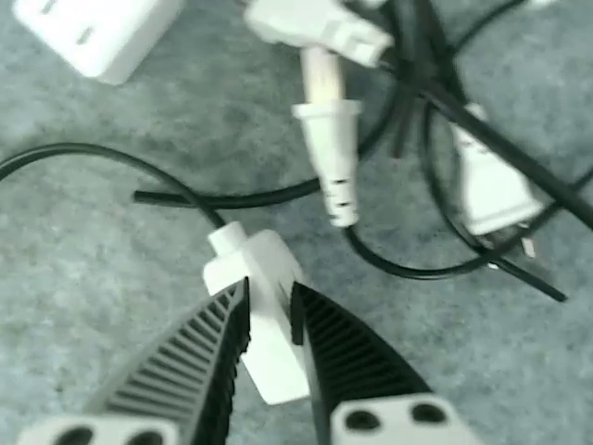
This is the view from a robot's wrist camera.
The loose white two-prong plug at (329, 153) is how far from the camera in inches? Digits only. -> 5.3
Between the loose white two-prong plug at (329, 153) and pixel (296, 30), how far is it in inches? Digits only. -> 1.5
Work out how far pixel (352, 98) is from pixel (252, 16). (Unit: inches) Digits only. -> 1.6
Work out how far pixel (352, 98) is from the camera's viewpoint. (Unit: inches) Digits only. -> 5.4
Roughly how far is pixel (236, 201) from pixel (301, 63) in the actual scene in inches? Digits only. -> 1.9
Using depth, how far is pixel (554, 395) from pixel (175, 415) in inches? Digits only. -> 5.8
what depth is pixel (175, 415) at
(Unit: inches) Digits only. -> 2.9
